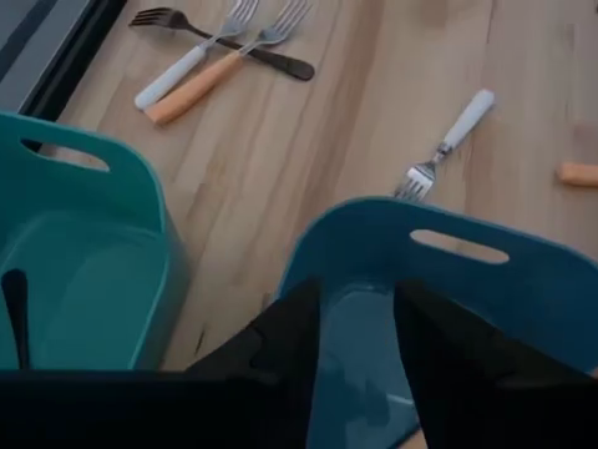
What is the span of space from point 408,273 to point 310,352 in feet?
0.78

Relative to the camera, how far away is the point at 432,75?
1.322 ft

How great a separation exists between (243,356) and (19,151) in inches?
11.71

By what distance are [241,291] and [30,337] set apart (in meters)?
0.16

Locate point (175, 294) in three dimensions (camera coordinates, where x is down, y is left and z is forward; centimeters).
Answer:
(5.2, 9.1, 30.3)

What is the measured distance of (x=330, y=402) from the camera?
0.30m

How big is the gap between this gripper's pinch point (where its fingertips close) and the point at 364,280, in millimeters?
217

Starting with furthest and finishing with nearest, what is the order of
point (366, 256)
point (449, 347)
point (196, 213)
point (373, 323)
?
1. point (196, 213)
2. point (373, 323)
3. point (366, 256)
4. point (449, 347)

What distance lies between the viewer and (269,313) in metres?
0.08

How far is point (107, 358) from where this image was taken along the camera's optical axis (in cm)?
31.5

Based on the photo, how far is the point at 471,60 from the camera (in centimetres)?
40.9

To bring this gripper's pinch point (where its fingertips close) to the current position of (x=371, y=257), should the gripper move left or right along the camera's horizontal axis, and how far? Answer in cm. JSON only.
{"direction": "right", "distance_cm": 3.6}

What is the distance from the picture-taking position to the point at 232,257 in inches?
13.45

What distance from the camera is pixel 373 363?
0.30 metres

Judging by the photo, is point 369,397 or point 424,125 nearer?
point 369,397

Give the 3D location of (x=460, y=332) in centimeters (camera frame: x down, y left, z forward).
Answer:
(1.9, -2.9, 7.0)

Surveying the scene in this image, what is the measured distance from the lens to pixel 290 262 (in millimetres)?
217

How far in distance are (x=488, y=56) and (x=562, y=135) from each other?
0.368 feet

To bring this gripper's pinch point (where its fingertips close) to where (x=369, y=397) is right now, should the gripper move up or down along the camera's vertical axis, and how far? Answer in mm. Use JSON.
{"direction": "down", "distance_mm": 109}

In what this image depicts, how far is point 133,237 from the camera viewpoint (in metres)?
0.35

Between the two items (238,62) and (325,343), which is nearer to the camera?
(325,343)

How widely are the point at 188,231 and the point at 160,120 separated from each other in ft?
0.38

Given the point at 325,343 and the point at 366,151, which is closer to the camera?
the point at 325,343

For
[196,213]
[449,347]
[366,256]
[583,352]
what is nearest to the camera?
[449,347]

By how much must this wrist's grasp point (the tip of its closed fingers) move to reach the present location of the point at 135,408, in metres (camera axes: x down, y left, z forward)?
(-0.004, 0.032, -0.073)

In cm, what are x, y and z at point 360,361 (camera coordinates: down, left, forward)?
(10.5, -4.8, 30.6)

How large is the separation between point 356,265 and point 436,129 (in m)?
0.17
